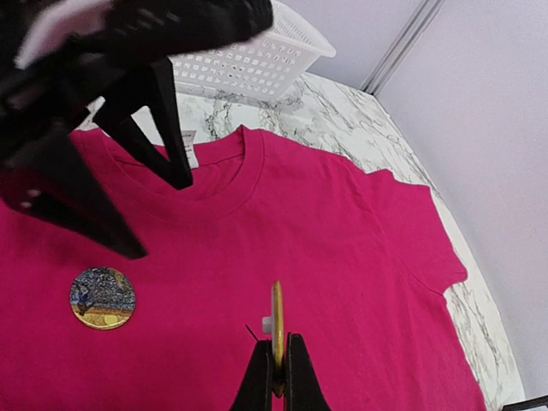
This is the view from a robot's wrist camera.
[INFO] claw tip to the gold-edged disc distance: 2 centimetres.
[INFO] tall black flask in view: False.
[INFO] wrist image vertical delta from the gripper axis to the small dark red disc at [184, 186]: Not in view.
